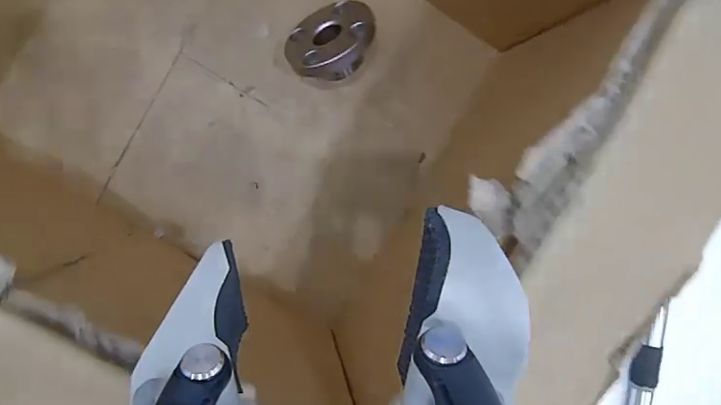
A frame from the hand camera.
Judging by the image, how wide do you think the round metal flange is? -> around 6.2 cm
What's the spatial distance between the round metal flange at pixel (331, 43) and the metal tube at pixel (641, 401)? -> around 36.8 cm
For this photo, is the metal tube or the round metal flange closer to the camera? -> the round metal flange
